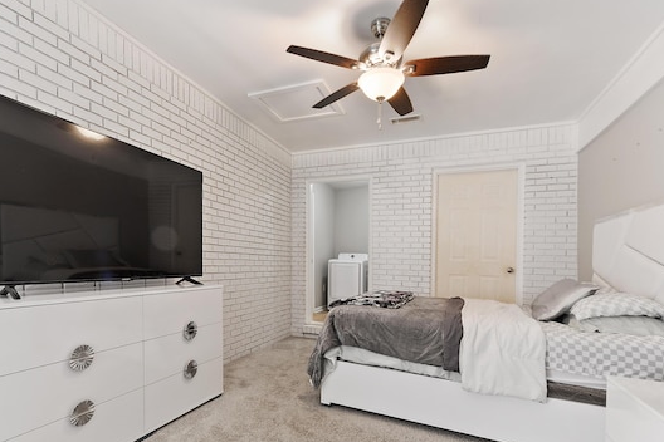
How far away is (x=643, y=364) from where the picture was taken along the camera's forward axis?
1685mm

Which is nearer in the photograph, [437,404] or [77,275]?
[77,275]

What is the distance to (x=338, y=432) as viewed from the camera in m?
1.99

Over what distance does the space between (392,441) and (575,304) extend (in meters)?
1.45

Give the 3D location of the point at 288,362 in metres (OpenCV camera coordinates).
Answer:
(-0.44, 1.43, 3.25)

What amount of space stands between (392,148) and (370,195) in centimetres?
65

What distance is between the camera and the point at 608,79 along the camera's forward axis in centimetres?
278

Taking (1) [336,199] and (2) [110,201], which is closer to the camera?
(2) [110,201]

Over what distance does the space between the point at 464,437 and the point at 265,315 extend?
247cm

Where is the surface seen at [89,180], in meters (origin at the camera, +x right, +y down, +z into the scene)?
(-1.32, -0.22, 1.74)

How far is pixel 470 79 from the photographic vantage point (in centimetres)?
278

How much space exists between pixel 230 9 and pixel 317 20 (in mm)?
520

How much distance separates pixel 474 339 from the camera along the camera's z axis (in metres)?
1.97

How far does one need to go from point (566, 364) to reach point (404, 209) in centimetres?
256

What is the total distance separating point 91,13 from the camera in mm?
1993

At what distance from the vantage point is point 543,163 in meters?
3.73

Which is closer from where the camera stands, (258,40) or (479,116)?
(258,40)

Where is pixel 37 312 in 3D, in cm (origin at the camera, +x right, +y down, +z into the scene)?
(-127, 39, 135)

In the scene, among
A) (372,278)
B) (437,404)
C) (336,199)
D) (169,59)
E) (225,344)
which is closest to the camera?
(437,404)

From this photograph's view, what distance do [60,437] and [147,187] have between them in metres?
1.39

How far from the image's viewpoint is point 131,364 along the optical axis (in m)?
1.75

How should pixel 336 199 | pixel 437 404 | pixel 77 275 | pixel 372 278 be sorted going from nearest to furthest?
pixel 77 275, pixel 437 404, pixel 372 278, pixel 336 199

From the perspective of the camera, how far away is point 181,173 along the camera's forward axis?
7.92ft
